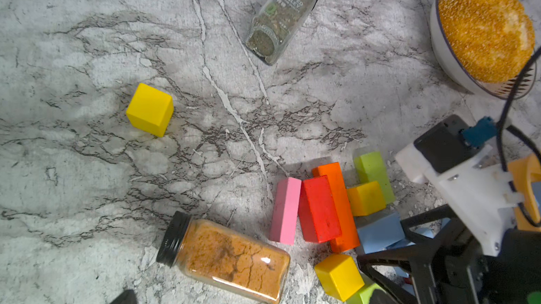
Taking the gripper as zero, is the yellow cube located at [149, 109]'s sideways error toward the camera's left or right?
left
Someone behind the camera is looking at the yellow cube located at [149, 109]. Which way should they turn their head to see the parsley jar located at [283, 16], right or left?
right
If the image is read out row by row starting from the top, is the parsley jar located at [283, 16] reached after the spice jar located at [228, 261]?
no
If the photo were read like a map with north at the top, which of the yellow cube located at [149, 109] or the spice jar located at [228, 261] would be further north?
the yellow cube
